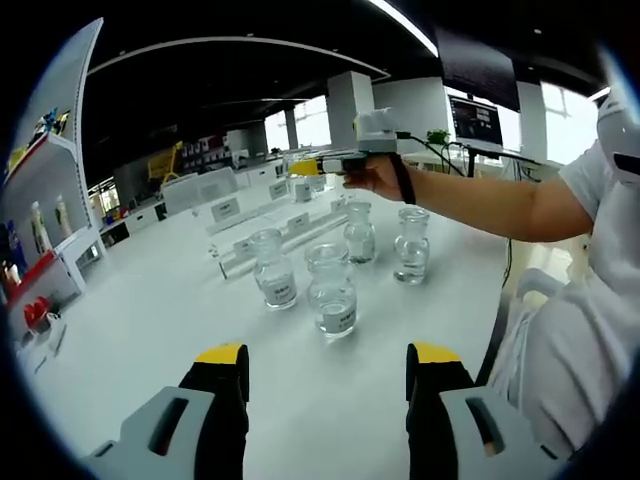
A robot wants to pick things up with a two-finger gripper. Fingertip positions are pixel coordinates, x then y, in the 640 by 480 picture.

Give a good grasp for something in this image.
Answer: [[298, 285], [363, 276]]

